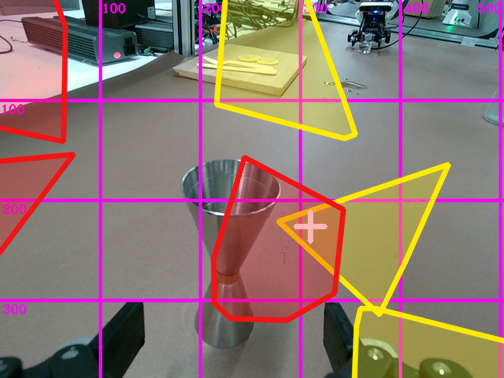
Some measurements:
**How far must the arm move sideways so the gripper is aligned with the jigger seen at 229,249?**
left: 2 mm

